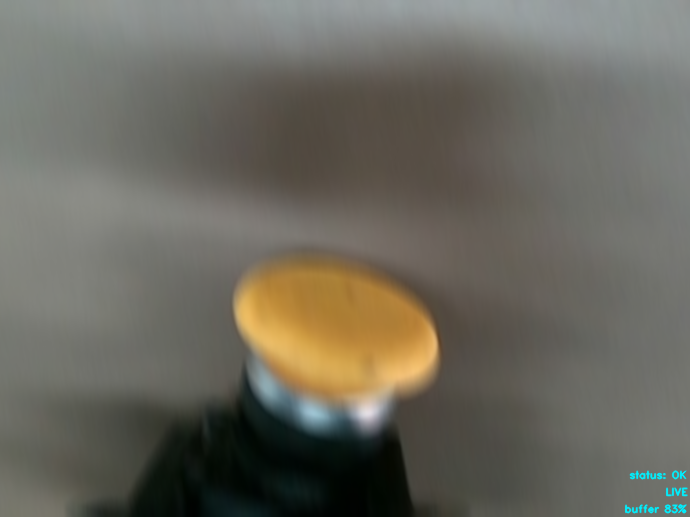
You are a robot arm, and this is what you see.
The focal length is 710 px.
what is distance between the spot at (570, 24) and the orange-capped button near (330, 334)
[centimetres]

Estimated: 7.8 centimeters.

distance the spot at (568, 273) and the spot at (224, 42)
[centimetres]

About 8.8 centimeters, straight-line.

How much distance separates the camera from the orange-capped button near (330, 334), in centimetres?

Depth: 12.5 centimeters.

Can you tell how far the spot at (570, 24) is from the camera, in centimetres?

Roughly 13.9 centimeters.

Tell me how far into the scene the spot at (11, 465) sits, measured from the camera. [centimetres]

Maybe 17.5 centimeters.

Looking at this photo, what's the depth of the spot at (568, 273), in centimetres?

Close to 15.3 centimeters.

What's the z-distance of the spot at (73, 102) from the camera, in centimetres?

I'd estimate 14.9 centimeters.

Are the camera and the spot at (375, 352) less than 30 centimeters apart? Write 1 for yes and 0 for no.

1

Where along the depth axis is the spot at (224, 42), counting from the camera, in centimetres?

It's about 14.4 centimeters away.

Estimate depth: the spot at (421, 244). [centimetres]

Around 15.3 centimeters.

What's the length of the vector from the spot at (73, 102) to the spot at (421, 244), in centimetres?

About 8.1 centimeters, straight-line.

